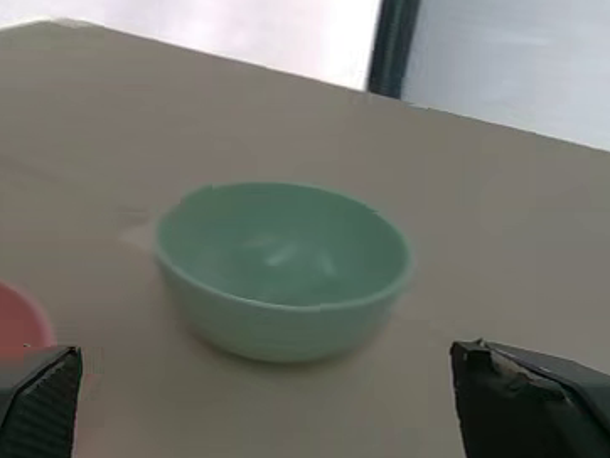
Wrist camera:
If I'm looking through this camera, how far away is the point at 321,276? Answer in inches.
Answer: I'd say 14.2 in.
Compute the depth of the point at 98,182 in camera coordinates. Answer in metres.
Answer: 0.481 m.
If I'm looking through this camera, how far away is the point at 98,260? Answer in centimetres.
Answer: Depth: 39.0 cm.
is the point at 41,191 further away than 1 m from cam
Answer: no
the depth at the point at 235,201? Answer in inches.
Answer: Somewhere near 14.5 in.
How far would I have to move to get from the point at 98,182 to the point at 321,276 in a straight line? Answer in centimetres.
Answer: approx 20.9 cm
